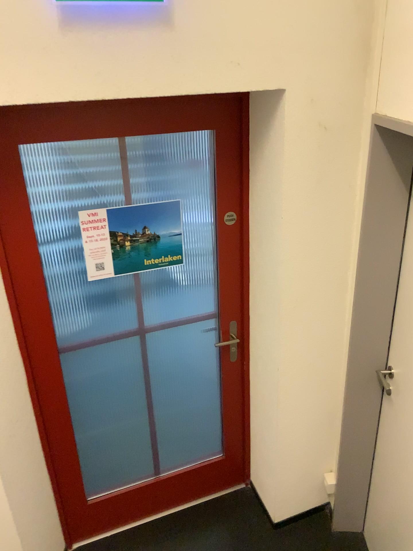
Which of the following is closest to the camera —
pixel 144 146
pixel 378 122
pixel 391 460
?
pixel 378 122

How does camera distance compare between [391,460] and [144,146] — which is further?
[391,460]

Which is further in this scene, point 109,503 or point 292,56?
point 109,503

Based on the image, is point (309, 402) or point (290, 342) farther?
point (309, 402)

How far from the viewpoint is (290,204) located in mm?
1734

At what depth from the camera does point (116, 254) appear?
191 centimetres

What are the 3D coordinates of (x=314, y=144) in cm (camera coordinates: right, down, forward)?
(40, -46, 167)

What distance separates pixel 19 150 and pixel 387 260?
4.58 ft

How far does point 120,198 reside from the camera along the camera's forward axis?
1.82m

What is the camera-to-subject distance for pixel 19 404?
1.81m

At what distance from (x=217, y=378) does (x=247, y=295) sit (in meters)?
0.51

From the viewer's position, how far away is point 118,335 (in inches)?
81.7

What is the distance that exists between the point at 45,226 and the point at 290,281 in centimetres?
99

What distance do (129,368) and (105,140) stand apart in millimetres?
1059

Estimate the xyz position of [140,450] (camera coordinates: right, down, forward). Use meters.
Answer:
(-0.34, 0.94, 2.39)

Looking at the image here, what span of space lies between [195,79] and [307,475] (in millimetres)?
1961

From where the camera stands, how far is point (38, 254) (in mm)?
1769

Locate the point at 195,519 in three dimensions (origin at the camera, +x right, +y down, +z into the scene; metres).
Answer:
(-0.05, 1.33, 2.45)

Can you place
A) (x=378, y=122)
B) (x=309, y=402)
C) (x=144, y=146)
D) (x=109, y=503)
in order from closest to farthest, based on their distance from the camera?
(x=378, y=122) < (x=144, y=146) < (x=309, y=402) < (x=109, y=503)

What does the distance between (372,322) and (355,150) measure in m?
0.69

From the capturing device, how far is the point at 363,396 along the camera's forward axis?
6.64 feet

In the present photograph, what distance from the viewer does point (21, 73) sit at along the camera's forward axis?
49.4 inches

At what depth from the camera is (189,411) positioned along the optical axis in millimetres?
2365
